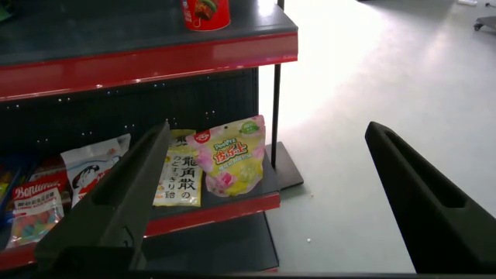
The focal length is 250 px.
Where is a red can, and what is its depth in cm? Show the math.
Position in the image: (207, 16)
Opposite edges: (184, 15), (229, 15)
Apparent size = 229 - 184 = 45 px
Actual size ~ 6.2 cm
Distance from the camera = focal length * actual size / apparent size = 250 * 6.2 / 45 = 34.4 cm
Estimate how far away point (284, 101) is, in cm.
184.2
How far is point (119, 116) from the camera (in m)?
0.749
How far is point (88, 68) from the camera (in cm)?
31.2
